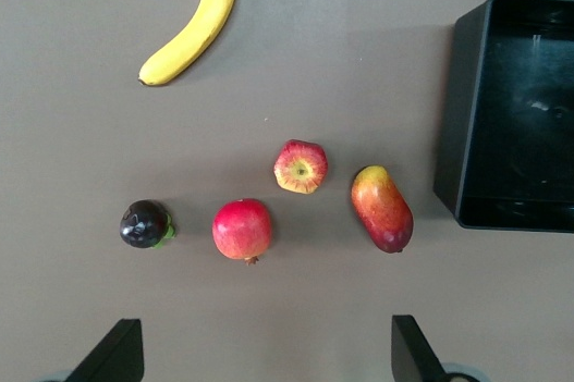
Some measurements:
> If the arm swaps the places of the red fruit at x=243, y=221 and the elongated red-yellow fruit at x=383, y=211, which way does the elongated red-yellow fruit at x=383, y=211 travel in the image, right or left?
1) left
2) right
1
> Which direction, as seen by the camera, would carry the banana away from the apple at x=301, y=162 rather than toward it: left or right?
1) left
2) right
1
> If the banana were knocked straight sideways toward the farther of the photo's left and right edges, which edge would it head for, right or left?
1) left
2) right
2
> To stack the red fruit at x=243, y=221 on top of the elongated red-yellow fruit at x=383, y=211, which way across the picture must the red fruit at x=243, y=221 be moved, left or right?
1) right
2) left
1
